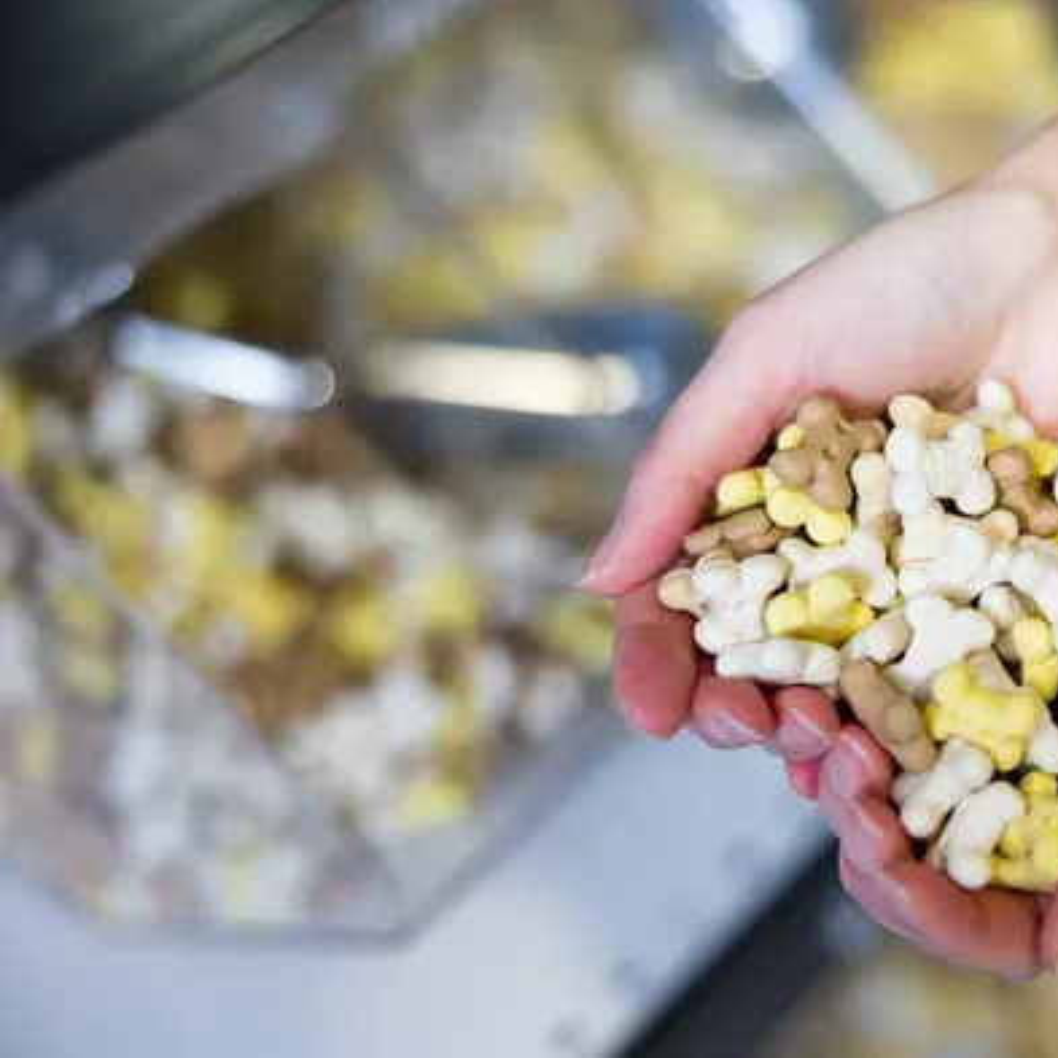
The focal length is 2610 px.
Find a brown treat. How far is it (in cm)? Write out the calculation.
Position in the image: (825, 453)
Edge pixels: (808, 496), (841, 410)
Size in pixels = √((841 − 808)² + (496 − 410)²) = 92 px
Real size ≈ 2.0 cm
Depth = focal length × real size / size in pixels = 2610 × 2.0 / 92 = 56.7 cm
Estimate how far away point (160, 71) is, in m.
0.641
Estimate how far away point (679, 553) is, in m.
0.569
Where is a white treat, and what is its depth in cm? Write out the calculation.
Position in the image: (951, 558)
Edge pixels: (903, 553), (1008, 563)
Size in pixels = √((1008 − 903)² + (563 − 553)²) = 105 px
Real size ≈ 2.3 cm
Depth = focal length × real size / size in pixels = 2610 × 2.3 / 105 = 57.2 cm
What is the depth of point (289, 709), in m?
0.722
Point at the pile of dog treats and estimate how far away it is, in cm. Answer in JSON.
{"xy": [957, 617], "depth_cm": 55.8}
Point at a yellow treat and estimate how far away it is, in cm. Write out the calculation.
Position in the image: (983, 714)
Edge pixels: (932, 690), (1029, 738)
Size in pixels = √((1029 − 932)² + (738 − 690)²) = 108 px
Real size ≈ 2.3 cm
Depth = focal length × real size / size in pixels = 2610 × 2.3 / 108 = 55.6 cm
